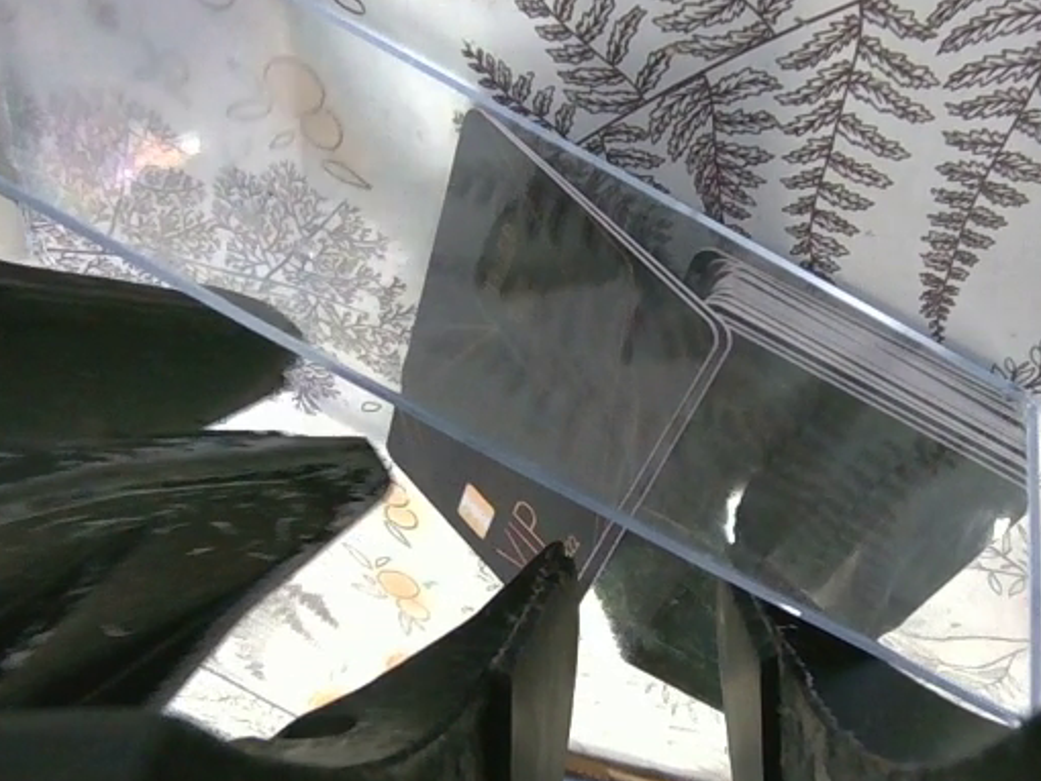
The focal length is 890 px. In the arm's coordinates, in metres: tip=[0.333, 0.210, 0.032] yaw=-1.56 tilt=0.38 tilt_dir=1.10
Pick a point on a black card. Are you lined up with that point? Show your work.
Black card: at (568, 347)
Where the gripper would land: (697, 458)
Error right in the image ≈ -0.020 m
Error up in the image ≈ 0.029 m
Image right, in the arm's axes = (cos(yaw), sin(yaw)) = (cos(-1.56), sin(-1.56)) = (0.011, -1.000)
Image up, in the arm's axes = (-sin(yaw), cos(yaw)) = (1.000, 0.011)
Move = error right * image right + error up * image up = -0.020 * (0.011, -1.000) + 0.029 * (1.000, 0.011) = (0.029, 0.020) m
Goal = tip + move = (0.333, 0.210) + (0.029, 0.020) = (0.362, 0.230) m
Length of the move = sqrt(0.029^2 + 0.020^2) = 0.035 m
Lined up (within 0.02 m)? 0.035 >= 0.02, so no
